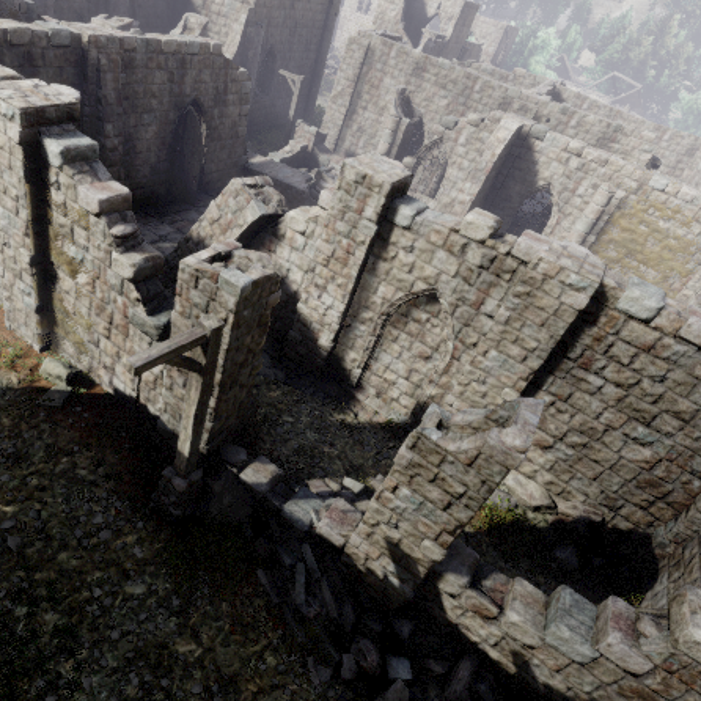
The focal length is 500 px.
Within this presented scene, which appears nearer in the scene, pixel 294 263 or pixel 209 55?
pixel 294 263

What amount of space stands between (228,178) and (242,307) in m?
16.9

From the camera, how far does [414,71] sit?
27.1 m

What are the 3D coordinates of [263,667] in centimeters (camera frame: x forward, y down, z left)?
(831, 517, 147)

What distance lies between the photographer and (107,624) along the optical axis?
7.95 meters

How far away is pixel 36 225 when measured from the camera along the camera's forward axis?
32.5 ft

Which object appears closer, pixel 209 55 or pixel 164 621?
pixel 164 621

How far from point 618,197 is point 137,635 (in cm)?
2294

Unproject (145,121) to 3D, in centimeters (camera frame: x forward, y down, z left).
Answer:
(1691, -812, 729)

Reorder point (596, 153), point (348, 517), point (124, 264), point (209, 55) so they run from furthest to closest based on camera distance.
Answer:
1. point (596, 153)
2. point (209, 55)
3. point (348, 517)
4. point (124, 264)

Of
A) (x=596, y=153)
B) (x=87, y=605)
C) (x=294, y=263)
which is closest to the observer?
(x=87, y=605)

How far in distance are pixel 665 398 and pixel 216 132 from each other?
723 inches

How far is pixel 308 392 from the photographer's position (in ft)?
46.4

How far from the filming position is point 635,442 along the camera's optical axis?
11.5m

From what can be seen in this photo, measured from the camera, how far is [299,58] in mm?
33147

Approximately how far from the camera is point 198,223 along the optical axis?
14.3 m

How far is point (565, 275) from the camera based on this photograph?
10.3 metres

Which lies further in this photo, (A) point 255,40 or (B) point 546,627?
(A) point 255,40

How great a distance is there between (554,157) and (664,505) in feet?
52.7

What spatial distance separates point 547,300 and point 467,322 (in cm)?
194

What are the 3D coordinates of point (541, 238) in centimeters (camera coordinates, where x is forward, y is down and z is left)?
(1104, -241, -398)

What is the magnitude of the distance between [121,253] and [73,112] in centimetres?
301

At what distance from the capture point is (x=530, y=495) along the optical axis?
12986mm
